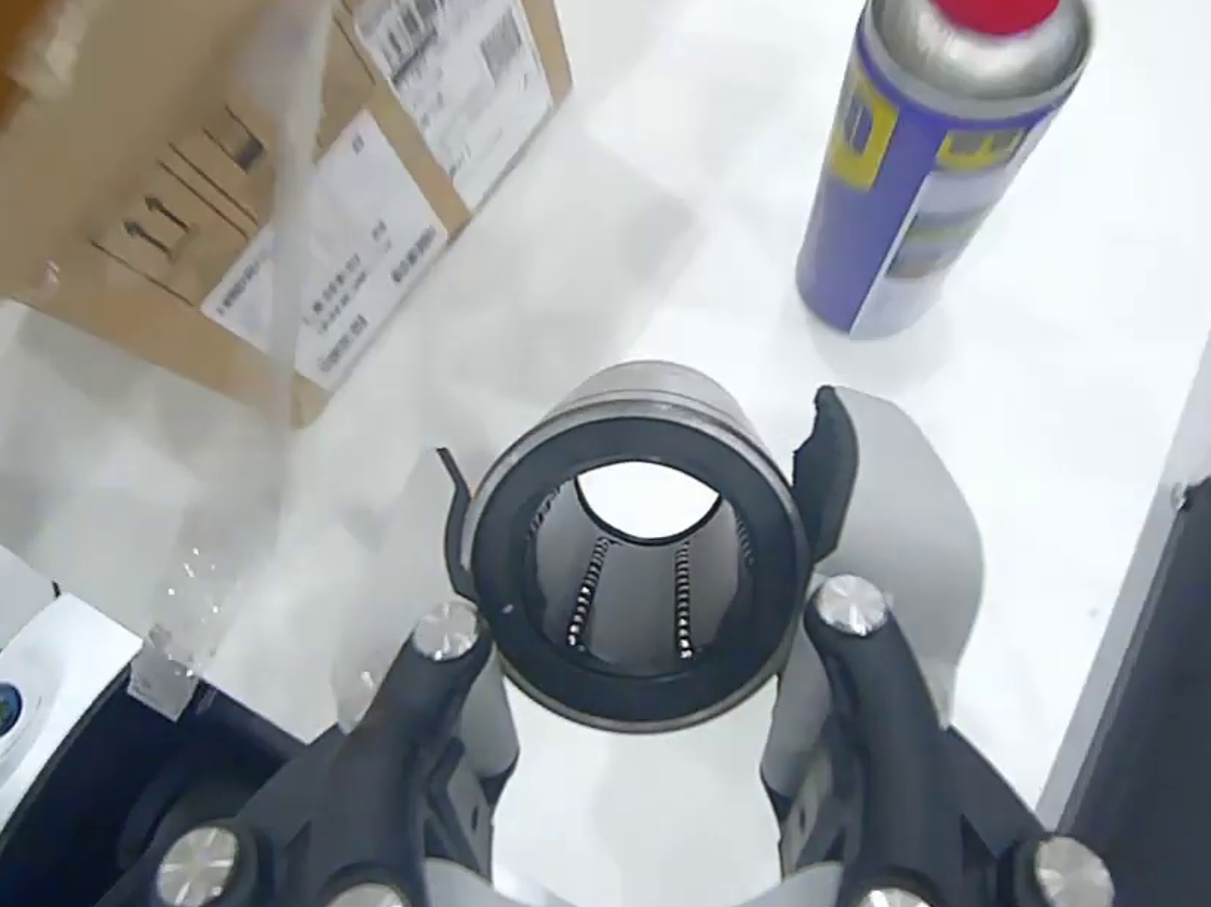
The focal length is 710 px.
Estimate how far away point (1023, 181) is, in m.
0.340
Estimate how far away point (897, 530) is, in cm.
9.6
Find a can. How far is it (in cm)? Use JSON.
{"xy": [976, 28], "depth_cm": 17.4}
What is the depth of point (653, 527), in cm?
32.1
